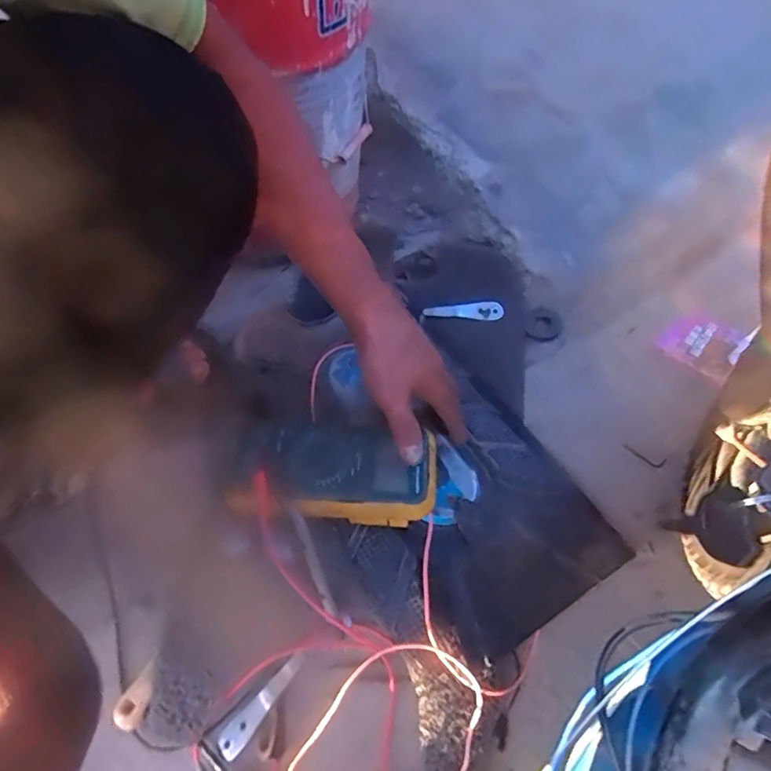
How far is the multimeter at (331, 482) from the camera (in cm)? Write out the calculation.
Opposite edges: (234, 466), (437, 481)
Real span ≈ 19.1 cm
Span in the image = √((437 - 234)² + (481 - 466)²) = 204 px
Focal length ≈ 530 px
Distance from the camera = focal length × real span / span in the image = 530 × 19.1 / 204 = 49.6 cm
